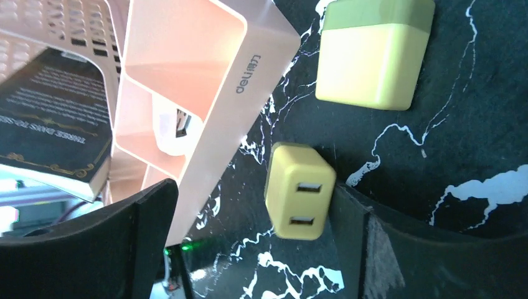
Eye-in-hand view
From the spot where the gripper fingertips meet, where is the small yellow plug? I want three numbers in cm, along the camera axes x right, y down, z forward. (2.4, 0.0, -2.3)
